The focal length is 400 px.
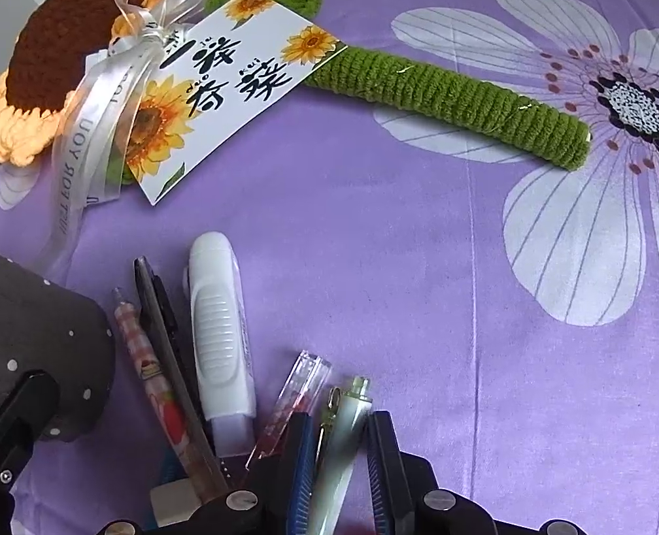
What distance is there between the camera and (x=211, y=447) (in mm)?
116

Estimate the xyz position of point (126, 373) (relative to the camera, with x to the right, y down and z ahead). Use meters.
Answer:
(-0.087, 0.043, 0.152)

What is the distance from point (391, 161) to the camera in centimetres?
16.6

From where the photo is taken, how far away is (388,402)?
12.6 cm

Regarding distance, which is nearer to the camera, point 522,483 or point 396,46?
point 522,483

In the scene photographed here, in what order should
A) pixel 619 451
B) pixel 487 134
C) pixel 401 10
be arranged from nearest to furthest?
pixel 619 451 → pixel 487 134 → pixel 401 10

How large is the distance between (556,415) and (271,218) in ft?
0.43

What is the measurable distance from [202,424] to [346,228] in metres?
0.09

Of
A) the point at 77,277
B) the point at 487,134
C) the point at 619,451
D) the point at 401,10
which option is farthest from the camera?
the point at 401,10

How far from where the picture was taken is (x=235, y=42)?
178 millimetres

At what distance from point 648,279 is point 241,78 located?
19.3cm

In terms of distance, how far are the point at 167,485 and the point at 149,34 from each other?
208 millimetres

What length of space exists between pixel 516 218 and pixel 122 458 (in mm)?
186

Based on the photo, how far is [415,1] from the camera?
0.708 ft

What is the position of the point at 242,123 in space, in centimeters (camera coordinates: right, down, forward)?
(-3.7, -6.2, 16.3)

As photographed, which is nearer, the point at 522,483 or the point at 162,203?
the point at 522,483

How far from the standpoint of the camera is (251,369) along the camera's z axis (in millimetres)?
138

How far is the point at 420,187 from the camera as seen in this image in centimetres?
15.8

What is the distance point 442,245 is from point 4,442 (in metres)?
0.17

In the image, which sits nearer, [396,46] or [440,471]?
[440,471]

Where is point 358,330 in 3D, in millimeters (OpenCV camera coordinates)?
(10, 22, 139)

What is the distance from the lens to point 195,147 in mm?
165

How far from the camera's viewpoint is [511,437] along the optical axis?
4.42 inches
